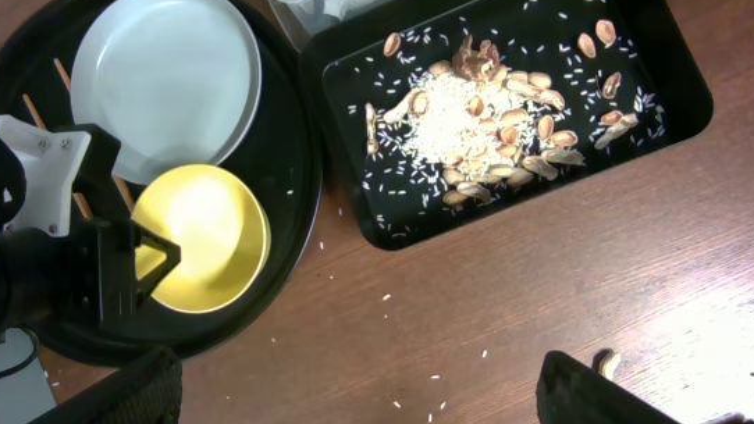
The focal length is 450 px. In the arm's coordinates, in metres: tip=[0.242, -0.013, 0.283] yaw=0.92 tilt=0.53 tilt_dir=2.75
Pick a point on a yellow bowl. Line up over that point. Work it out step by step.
Yellow bowl: at (198, 207)
Where the gripper would land: (409, 276)
Offset right in the image ≈ -0.180 m
Offset up in the image ≈ 0.058 m
Image right, in the arm's axes = (cos(yaw), sin(yaw)) = (cos(0.92), sin(0.92)) = (0.606, 0.796)
Image up, in the arm's axes = (-sin(yaw), cos(yaw)) = (-0.796, 0.606)
Move = offset right · image right + offset up · image up = -0.180 · (0.606, 0.796) + 0.058 · (-0.796, 0.606) = (-0.155, -0.108) m
Goal = tip + move = (0.242, -0.013) + (-0.155, -0.108) = (0.087, -0.121) m
Length of the move = √((-0.155)² + (-0.108)²) = 0.189 m
Already lined up (within 0.02 m)? 0.189 ≥ 0.02, so no
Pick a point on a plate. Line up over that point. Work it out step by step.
Plate: at (167, 68)
Where the gripper would land: (409, 276)
Offset right in the image ≈ -0.225 m
Offset up in the image ≈ 0.191 m
Image right, in the arm's axes = (cos(yaw), sin(yaw)) = (cos(0.92), sin(0.92)) = (0.606, 0.796)
Image up, in the arm's axes = (-sin(yaw), cos(yaw)) = (-0.796, 0.606)
Move = offset right · image right + offset up · image up = -0.225 · (0.606, 0.796) + 0.191 · (-0.796, 0.606) = (-0.288, -0.063) m
Goal = tip + move = (0.242, -0.013) + (-0.288, -0.063) = (-0.046, -0.076) m
Length of the move = √((-0.288)² + (-0.063)²) = 0.295 m
Already lined up (within 0.02 m)? 0.295 ≥ 0.02, so no
